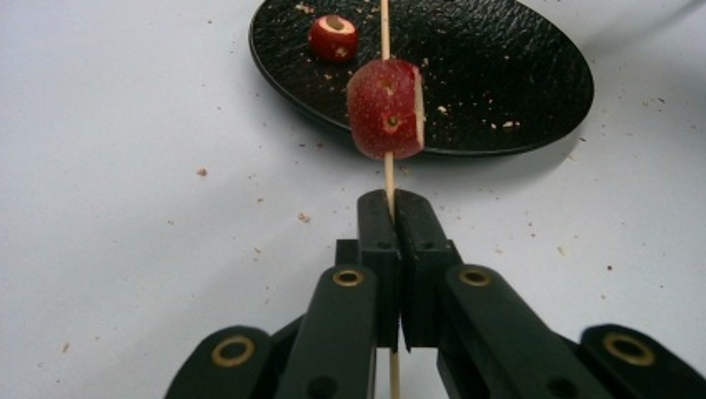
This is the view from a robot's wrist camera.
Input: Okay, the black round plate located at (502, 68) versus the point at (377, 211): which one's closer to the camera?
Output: The point at (377, 211).
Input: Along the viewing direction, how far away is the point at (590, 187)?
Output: 18.9 cm.
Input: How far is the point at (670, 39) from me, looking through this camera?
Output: 30.8 cm.
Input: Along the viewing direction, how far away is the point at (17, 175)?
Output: 15.9 cm.
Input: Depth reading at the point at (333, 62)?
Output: 21.7 cm.
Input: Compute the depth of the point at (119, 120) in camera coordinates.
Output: 18.6 cm.
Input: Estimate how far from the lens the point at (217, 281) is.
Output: 13.8 cm.
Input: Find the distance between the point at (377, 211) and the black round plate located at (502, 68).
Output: 18.8 cm.
